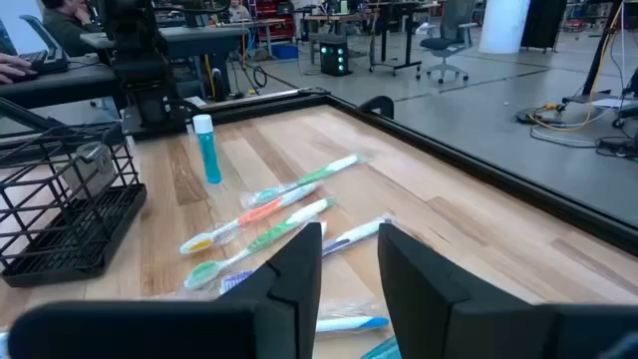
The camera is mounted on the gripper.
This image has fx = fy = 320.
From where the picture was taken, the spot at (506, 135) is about 8.9 feet away.
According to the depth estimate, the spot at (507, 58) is 16.9 feet from the camera.
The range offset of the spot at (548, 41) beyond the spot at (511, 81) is 3.0 feet.
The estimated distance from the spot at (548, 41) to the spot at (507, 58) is 2.2 feet.
